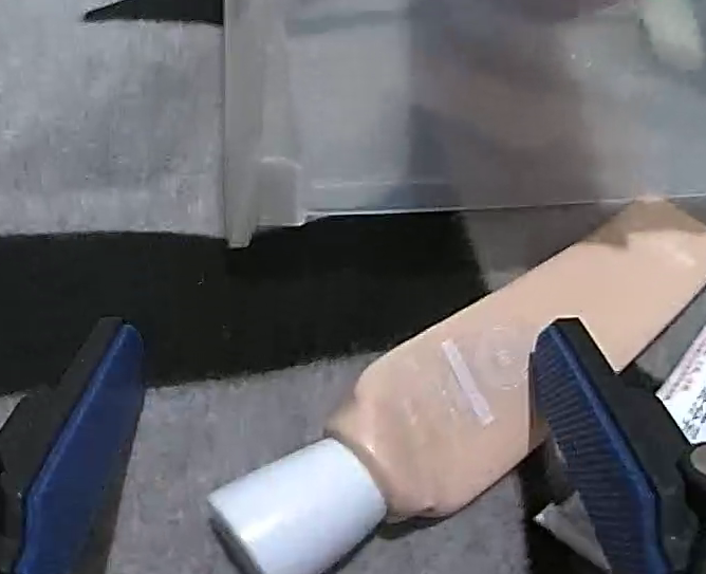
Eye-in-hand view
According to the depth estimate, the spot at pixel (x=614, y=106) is 13 centimetres from the camera.
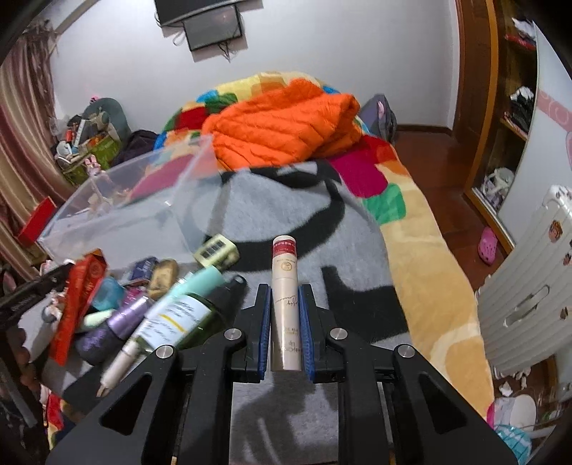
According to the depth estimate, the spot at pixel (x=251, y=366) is 6 centimetres from the camera.
